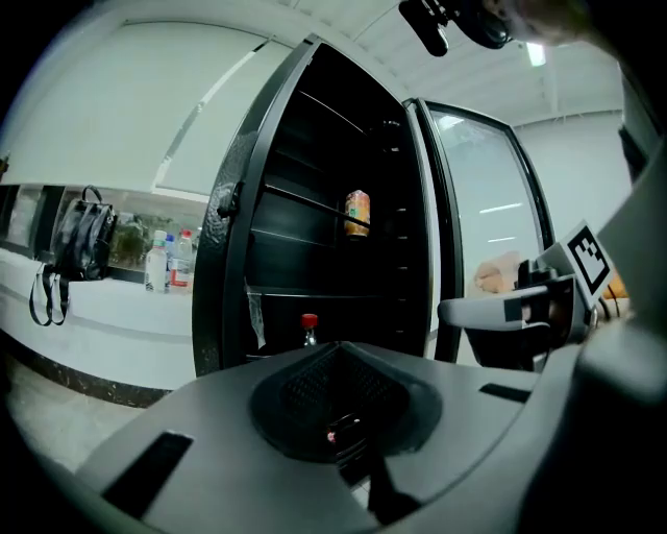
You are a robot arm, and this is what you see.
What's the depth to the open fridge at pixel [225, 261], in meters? It's about 0.095 m away.
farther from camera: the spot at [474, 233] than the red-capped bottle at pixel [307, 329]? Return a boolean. True
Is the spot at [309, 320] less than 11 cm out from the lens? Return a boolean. False
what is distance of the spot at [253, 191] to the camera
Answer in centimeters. Roughly 10.8 cm.
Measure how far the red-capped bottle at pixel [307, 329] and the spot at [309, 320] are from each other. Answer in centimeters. It's about 1.6 cm.
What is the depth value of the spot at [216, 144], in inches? Around 20.0 in.
